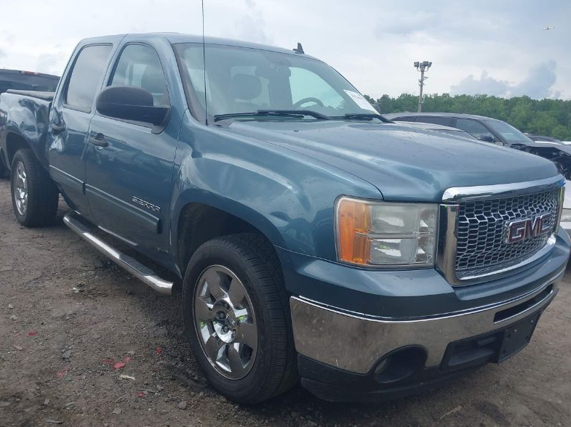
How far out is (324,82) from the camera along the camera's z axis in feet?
12.5

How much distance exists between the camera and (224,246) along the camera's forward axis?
2.46 meters

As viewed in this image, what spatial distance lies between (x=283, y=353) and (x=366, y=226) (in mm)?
694

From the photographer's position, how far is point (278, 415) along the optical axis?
2507mm

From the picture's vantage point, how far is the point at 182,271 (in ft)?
9.86

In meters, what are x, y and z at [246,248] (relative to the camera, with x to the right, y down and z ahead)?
(-0.18, 0.16, 2.39)

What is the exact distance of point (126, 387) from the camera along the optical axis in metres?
2.66

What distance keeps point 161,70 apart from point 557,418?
297 cm

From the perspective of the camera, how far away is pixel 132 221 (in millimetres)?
3296

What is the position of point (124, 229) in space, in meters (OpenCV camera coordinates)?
(-1.08, 0.11, 3.47)

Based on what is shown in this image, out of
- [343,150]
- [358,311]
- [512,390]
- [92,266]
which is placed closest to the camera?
[358,311]

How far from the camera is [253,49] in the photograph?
365cm

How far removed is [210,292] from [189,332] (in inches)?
12.8

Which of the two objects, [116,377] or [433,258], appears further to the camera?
[116,377]

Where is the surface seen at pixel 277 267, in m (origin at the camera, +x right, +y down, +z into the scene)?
(-0.04, 0.24, 2.31)

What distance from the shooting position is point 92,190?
3758 mm

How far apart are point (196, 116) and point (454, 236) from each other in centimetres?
155

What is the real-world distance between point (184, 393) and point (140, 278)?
2.79ft

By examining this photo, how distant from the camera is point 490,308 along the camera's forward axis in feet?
7.11

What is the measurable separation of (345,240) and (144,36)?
2.39 m

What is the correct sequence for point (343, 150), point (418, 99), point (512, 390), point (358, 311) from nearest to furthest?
1. point (358, 311)
2. point (343, 150)
3. point (512, 390)
4. point (418, 99)

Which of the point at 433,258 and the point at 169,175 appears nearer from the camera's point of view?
the point at 433,258

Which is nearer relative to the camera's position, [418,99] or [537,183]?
[537,183]
